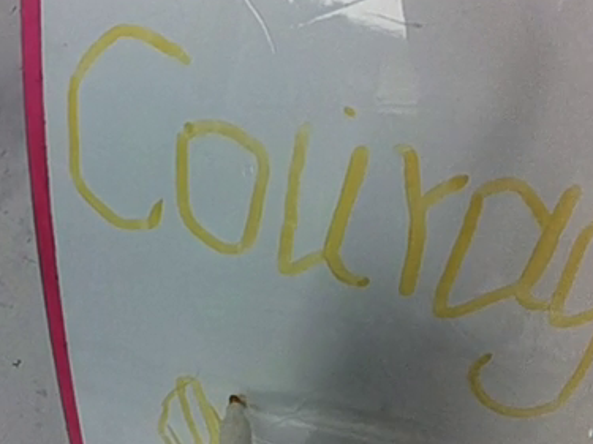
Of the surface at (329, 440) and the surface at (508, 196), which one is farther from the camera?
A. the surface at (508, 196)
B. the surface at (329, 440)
B
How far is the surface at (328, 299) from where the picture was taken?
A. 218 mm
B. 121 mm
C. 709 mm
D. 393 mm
B
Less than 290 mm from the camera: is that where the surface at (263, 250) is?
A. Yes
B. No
A
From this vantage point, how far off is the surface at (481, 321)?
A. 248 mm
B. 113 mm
B
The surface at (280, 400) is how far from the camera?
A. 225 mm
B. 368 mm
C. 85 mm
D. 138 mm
D
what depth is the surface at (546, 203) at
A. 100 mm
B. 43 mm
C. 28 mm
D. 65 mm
A
